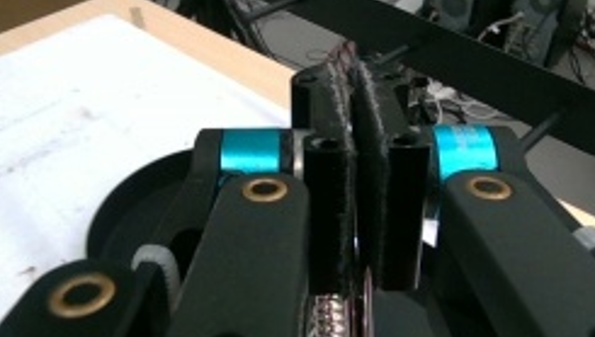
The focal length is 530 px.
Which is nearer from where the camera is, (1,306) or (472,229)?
(472,229)

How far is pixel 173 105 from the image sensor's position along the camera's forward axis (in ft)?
1.64

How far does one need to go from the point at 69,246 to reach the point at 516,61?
0.32m

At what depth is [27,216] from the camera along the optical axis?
399mm

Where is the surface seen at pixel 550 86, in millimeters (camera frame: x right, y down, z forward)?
(91, -30, 188)

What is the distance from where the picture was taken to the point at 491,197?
7.3 centimetres

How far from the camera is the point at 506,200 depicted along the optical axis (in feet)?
0.24

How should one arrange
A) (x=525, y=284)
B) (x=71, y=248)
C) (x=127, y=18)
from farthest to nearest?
(x=127, y=18) > (x=71, y=248) > (x=525, y=284)

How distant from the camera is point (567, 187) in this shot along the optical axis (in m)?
1.30

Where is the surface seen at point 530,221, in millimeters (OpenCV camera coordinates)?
(30, 7, 68)

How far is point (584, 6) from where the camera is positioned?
1622 mm

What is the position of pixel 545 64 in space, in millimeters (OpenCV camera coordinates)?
(757, -320, 1584)

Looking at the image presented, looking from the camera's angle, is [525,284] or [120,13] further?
[120,13]

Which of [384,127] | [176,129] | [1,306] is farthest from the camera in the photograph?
[176,129]

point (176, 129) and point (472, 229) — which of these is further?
point (176, 129)

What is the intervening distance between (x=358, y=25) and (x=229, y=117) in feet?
0.85

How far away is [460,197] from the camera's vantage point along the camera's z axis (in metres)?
0.07

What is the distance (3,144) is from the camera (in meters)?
0.46

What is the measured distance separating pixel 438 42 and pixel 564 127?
5.8cm

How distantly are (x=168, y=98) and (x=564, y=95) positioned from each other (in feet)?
1.29

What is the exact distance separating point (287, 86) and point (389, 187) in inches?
17.65

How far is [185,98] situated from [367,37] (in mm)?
305

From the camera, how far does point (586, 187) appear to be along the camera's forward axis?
1303 mm
